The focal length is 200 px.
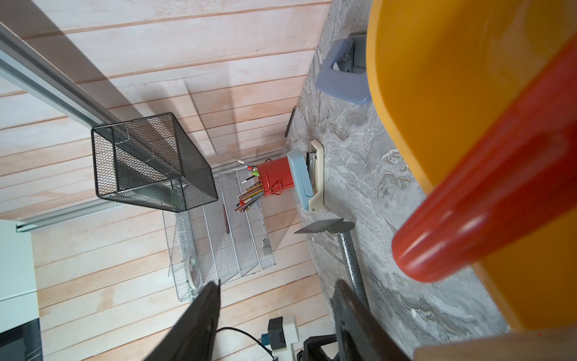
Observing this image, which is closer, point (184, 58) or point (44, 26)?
point (44, 26)

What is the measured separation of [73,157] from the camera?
480mm

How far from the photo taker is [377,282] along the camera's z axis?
0.325 metres

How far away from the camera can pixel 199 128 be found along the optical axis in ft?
1.700

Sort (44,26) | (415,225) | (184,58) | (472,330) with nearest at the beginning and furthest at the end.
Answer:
(415,225) < (472,330) < (44,26) < (184,58)

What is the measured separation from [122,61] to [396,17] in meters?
0.357

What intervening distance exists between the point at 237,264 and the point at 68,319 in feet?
1.931

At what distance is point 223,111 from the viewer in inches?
18.84

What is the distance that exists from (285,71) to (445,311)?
1.370ft

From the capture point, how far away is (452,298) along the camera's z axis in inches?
7.65

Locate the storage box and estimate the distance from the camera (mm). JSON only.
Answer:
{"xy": [405, 94], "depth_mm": 116}

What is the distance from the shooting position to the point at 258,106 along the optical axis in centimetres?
50.1

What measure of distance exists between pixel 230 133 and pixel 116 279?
64.1cm

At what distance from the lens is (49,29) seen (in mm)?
236

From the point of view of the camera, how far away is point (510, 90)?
0.378ft

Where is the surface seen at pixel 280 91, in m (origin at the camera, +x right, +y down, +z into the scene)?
(0.009, -0.188, 0.470)

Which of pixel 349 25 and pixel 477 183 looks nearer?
pixel 477 183

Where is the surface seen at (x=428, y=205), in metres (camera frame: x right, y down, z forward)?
(0.058, 0.010, 0.077)
